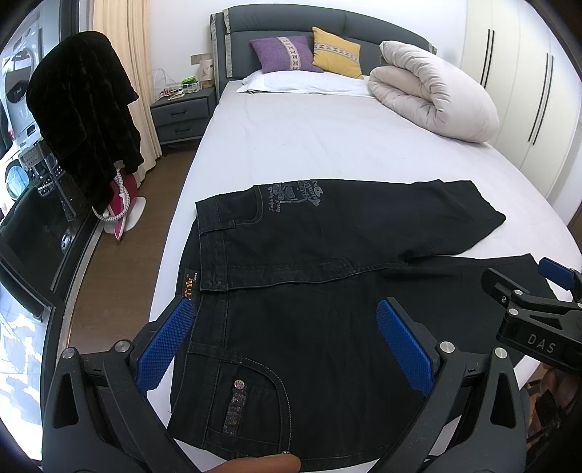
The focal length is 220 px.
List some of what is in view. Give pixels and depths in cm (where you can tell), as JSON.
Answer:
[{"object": "black denim pants", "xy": [291, 255], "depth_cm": 31.9}, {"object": "sturdy waistband", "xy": [215, 251], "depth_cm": 31.2}, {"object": "white bed sheet", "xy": [309, 146]}]

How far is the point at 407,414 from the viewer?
16.8 centimetres

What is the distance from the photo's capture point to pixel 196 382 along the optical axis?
19.4 cm

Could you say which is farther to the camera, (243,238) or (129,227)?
(129,227)

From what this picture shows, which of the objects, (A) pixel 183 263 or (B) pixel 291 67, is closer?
(A) pixel 183 263

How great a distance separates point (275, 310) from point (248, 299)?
0.122 ft

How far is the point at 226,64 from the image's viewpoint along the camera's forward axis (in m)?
1.25

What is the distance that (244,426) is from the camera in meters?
0.17

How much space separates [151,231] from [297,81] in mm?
1215

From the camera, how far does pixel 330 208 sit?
1.242ft

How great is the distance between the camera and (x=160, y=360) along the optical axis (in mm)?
74

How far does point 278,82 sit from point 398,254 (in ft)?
3.85

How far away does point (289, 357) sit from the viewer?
0.23 meters

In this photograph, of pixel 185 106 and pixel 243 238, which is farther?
pixel 185 106

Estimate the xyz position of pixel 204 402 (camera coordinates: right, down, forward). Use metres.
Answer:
(-0.085, 0.172, 0.180)

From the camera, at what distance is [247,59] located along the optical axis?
47.75 inches

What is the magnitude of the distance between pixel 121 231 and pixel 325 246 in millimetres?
1303

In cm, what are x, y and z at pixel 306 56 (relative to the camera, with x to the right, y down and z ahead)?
(12.5, -113.2, 106.7)
